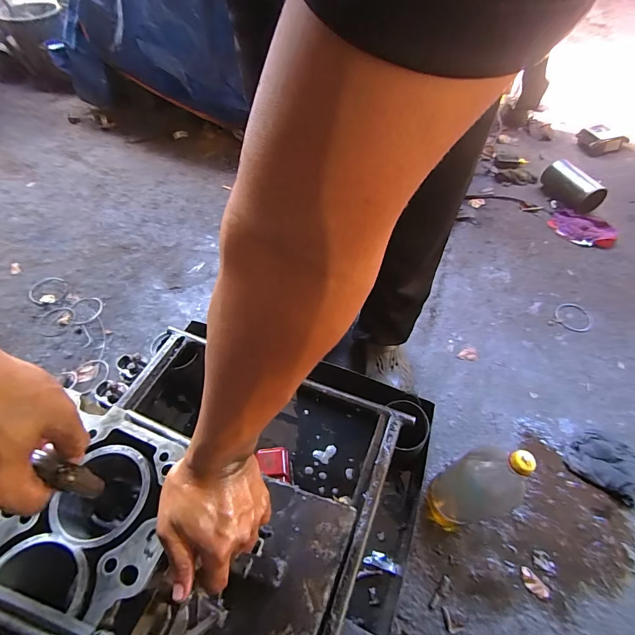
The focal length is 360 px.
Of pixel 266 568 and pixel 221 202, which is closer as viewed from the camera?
pixel 266 568

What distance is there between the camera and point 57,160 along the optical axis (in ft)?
5.039

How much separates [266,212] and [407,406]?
656mm

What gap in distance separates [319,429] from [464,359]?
44.9cm

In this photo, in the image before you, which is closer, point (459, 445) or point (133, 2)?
point (459, 445)

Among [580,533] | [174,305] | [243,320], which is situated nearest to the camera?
[243,320]

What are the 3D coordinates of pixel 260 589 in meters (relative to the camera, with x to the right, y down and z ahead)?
(-0.077, 0.373, 0.517)

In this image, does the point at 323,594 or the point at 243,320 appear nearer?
the point at 243,320

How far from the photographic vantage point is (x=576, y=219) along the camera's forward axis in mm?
1310

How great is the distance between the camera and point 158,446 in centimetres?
38.2

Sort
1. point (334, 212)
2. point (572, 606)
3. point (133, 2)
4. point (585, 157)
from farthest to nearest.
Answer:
point (585, 157), point (133, 2), point (572, 606), point (334, 212)

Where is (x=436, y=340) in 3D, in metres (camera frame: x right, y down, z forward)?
(0.339, 0.064, 1.019)

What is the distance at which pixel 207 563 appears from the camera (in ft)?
1.080

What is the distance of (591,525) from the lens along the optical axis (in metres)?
0.755

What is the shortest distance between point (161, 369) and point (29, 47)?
7.157 feet

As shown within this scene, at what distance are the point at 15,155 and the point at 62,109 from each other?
352 millimetres

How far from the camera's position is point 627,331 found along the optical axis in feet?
3.429

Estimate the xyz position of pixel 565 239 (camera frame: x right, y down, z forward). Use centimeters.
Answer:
(89.0, -27.9, 126.0)

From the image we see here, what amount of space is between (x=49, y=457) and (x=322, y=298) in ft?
0.834

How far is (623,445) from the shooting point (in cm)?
83.4

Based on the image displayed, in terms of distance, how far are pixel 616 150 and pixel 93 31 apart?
2.277m

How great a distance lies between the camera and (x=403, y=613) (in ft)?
2.230

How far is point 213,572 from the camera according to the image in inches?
12.81
